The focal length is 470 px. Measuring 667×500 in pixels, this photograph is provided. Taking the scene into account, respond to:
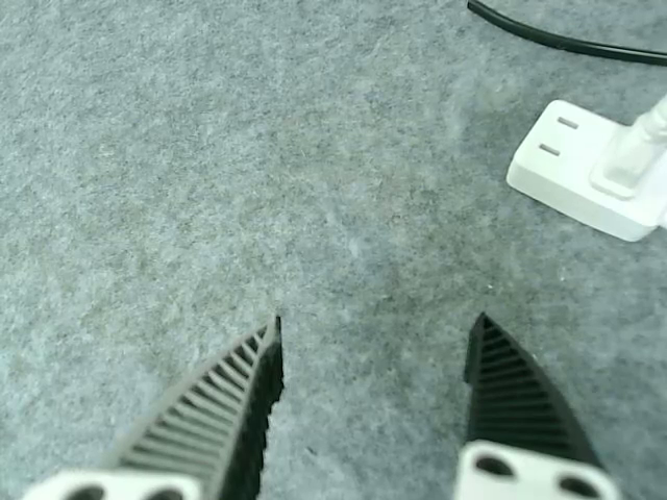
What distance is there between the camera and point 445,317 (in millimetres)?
171

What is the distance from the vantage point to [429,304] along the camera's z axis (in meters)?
0.17

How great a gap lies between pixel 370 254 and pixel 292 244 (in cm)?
3.4

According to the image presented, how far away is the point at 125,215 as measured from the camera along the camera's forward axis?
22.5 centimetres

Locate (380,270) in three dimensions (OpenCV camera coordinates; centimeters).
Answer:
(1.9, 0.8, 18.3)

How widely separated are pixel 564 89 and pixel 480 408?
15.1 centimetres

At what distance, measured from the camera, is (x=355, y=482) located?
16.1 centimetres

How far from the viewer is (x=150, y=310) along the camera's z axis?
0.20m

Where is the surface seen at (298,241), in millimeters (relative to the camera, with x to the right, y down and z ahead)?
(-14, -4, 197)

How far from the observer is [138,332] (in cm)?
20.2

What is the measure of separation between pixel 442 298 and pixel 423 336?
16 millimetres

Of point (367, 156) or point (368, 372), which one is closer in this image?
point (368, 372)

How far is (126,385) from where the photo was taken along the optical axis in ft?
0.64

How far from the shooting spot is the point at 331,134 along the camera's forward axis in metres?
0.21

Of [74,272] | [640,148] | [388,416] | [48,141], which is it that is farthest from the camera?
[48,141]

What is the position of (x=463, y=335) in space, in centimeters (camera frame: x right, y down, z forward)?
(4.7, 3.0, 16.7)

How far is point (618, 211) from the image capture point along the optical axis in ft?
0.50

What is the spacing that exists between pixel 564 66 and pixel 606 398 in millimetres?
130

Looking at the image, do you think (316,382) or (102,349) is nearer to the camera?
(316,382)

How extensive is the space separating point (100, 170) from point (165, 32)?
0.09 metres

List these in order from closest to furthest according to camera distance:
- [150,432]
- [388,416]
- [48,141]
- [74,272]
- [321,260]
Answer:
[150,432], [388,416], [321,260], [74,272], [48,141]

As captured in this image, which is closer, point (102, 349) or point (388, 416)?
point (388, 416)

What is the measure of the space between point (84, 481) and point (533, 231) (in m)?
0.16
